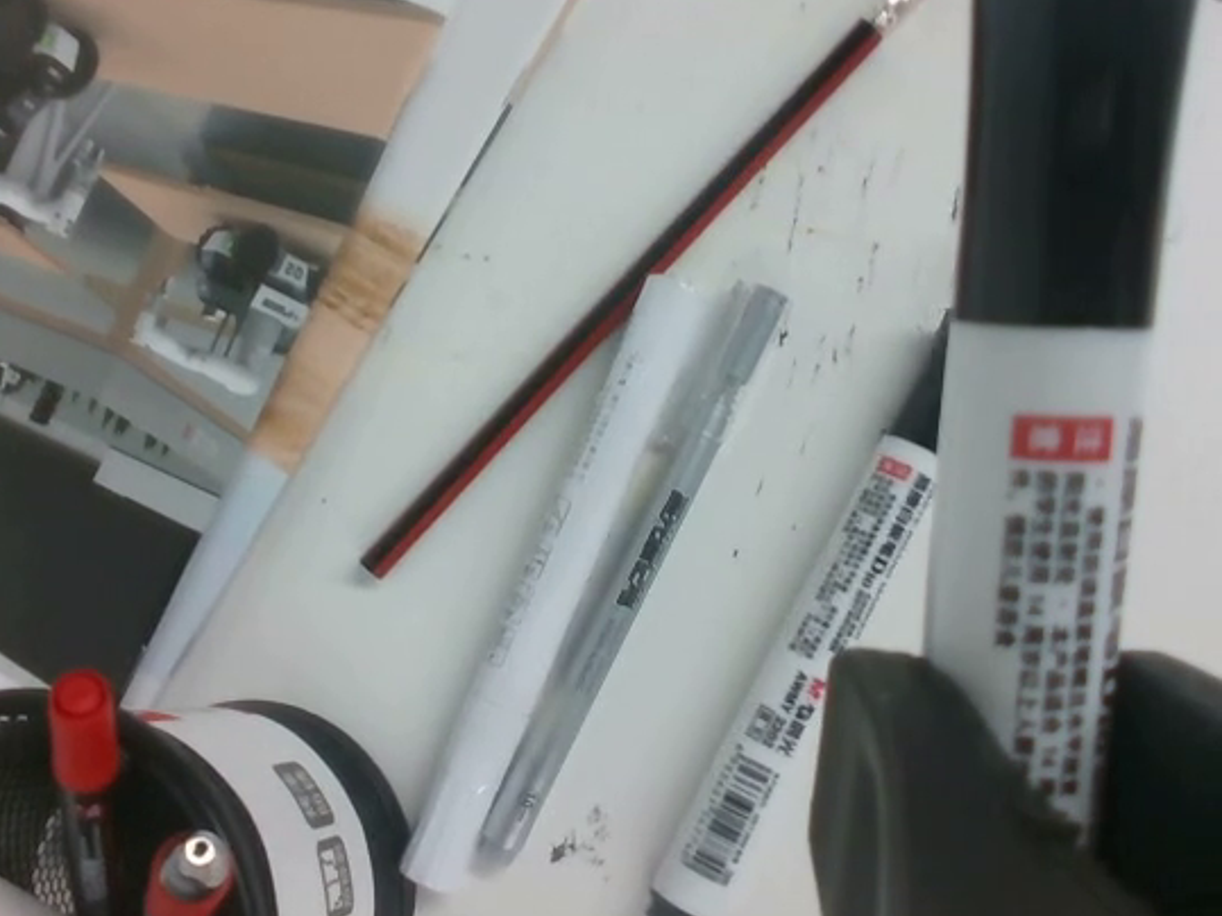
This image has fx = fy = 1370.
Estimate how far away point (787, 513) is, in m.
0.289
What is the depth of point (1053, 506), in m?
0.096
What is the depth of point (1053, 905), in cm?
7.1
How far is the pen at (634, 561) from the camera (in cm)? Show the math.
Actual size ≈ 13.5 cm
Endpoints: (488, 854), (771, 291)
Size in pixels = √((771 - 488)² + (854 - 291)²) = 630 px
Distance from the camera = focal length × actual size / size in pixels = 1370 × 13.5 / 630 = 29.4 cm
